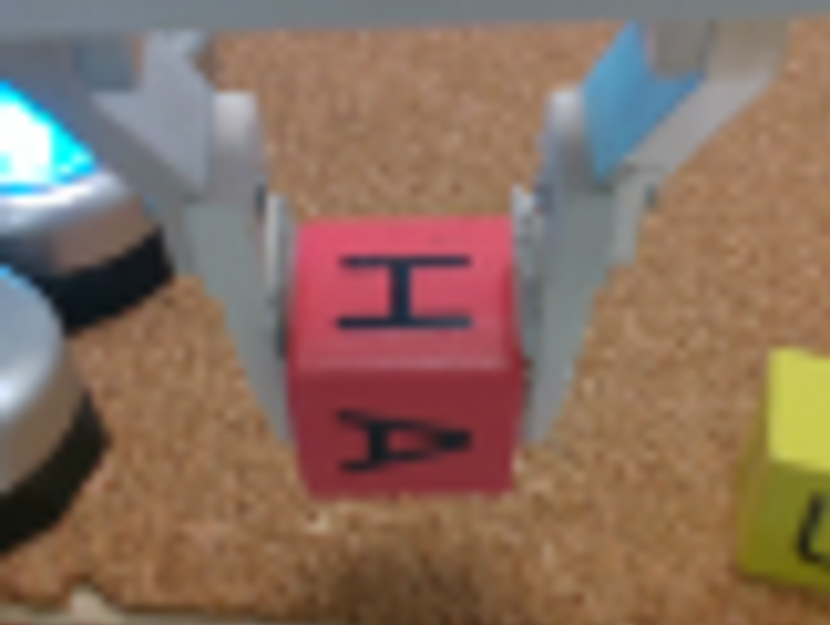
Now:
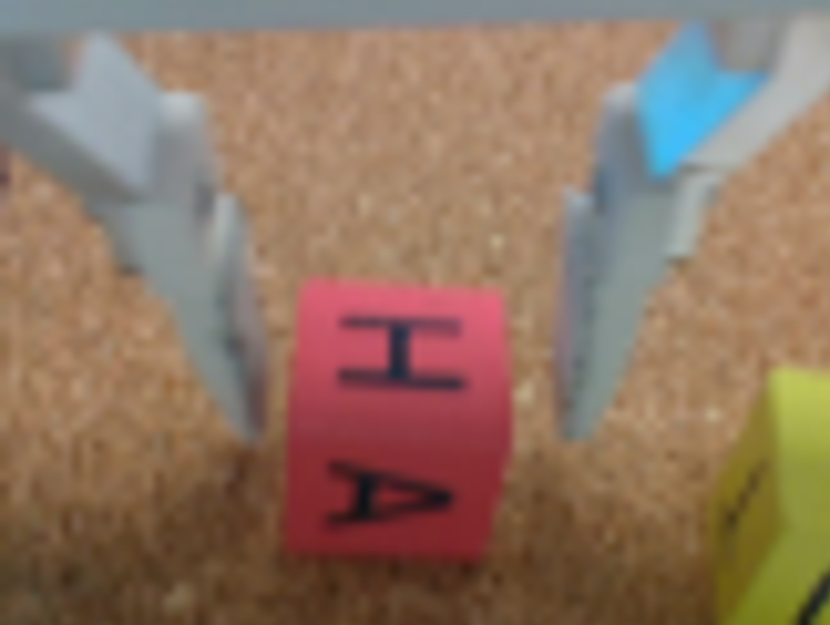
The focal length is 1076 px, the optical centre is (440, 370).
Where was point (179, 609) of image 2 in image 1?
[321, 533]
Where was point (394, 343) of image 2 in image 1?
moved
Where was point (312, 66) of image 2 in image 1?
[422, 140]
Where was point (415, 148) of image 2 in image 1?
[505, 201]
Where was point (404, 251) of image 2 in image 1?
hidden
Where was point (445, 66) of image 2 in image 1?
[532, 136]
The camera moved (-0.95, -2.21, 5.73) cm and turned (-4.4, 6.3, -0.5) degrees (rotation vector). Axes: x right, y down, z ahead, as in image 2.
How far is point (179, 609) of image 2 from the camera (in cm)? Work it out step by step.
In image 1: (321, 533)
Lens distortion: small
With the camera's turn undone = (321, 533) rotated by (4.4, -6.3, 0.5) degrees = (200, 450)
Shift in y = 450 - 609 = -159 px
Pixels from centre = 450 - 370 = 80 px
Depth = (focal length * move down - pixels from centre * move ahead) / shift = (1076 * (-2.21) - 80 * 5.73) / (-159) = (-2377.96 - 458.4) / (-159) = -2836.36 / (-159) = 17.8 cm
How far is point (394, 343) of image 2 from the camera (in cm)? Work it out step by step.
In image 1: it moved, so can't triangulate
Depth ~ 18.0 cm
